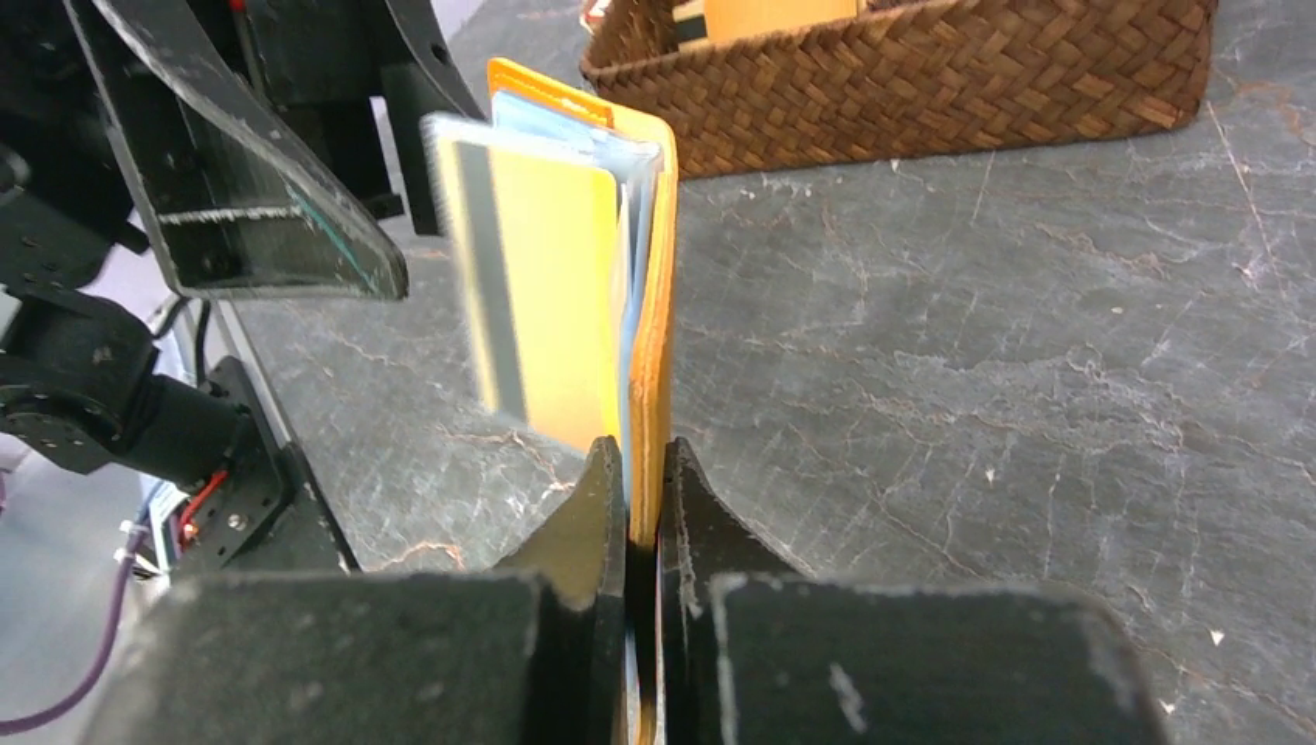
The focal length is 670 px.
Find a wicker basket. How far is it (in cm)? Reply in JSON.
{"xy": [939, 76], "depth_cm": 26.6}
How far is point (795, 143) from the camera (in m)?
0.327
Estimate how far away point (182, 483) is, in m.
0.444
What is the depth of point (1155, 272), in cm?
23.7
